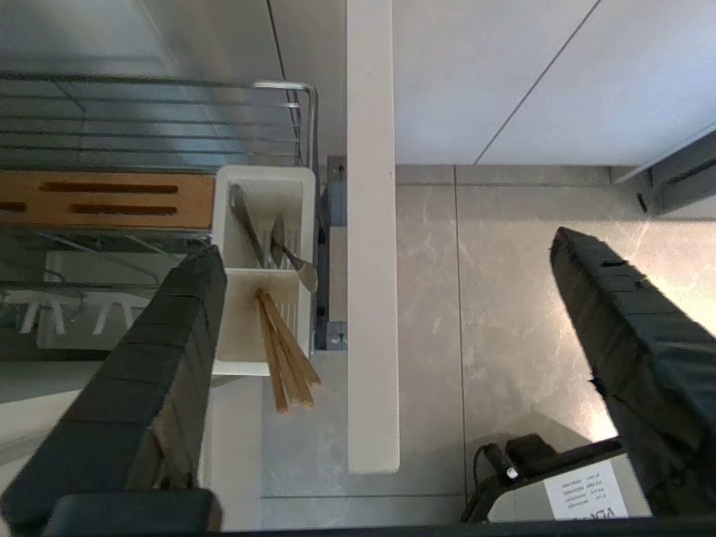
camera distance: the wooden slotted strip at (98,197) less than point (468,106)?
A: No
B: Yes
B
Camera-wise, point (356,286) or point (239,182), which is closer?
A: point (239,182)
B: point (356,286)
B
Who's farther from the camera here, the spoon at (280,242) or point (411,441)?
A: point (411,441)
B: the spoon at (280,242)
A
